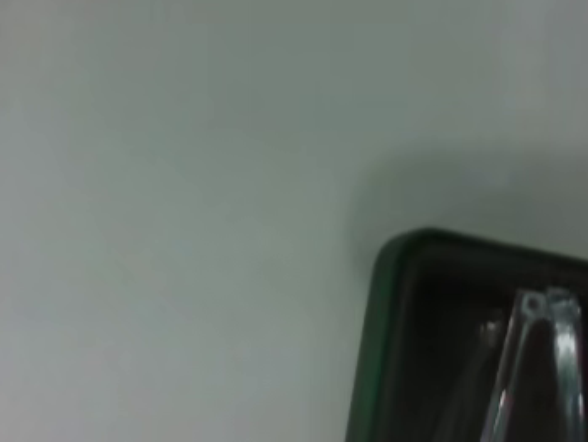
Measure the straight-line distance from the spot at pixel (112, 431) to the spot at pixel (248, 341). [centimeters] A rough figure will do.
4

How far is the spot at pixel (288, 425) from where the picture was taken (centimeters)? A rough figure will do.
23

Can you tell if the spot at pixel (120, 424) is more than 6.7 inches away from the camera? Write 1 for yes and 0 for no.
1

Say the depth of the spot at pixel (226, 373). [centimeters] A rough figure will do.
23

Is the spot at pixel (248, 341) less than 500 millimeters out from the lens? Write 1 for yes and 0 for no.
1

